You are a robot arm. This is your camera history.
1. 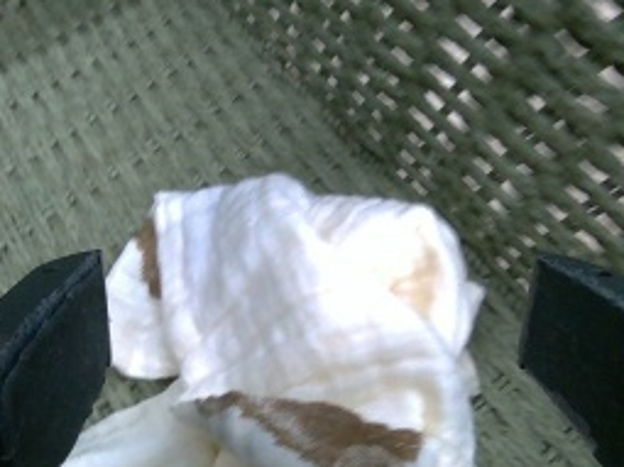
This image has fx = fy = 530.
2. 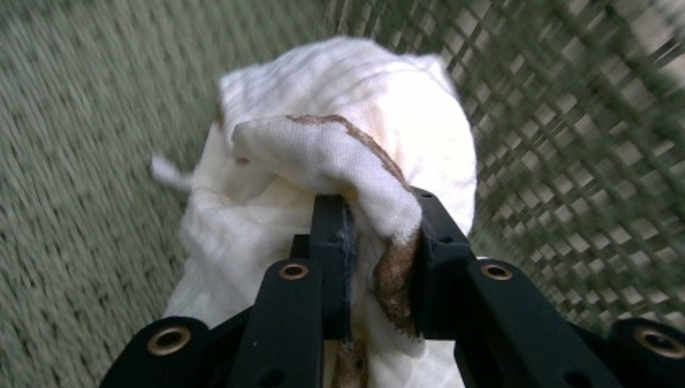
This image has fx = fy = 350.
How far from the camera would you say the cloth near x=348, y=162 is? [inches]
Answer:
3.5
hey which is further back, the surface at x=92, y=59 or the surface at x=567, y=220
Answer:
surface at x=92, y=59
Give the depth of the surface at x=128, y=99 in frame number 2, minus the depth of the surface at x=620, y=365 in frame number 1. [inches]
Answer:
4.2
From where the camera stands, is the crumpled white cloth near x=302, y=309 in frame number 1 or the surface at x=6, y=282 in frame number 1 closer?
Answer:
crumpled white cloth near x=302, y=309 in frame number 1
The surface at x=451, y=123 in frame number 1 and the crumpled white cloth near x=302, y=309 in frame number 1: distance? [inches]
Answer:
3.1
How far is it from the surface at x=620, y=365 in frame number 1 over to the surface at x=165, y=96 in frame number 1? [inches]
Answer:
7.9
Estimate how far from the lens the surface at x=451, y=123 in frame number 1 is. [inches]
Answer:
6.8
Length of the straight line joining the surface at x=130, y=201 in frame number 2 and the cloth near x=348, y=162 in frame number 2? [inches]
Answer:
5.2
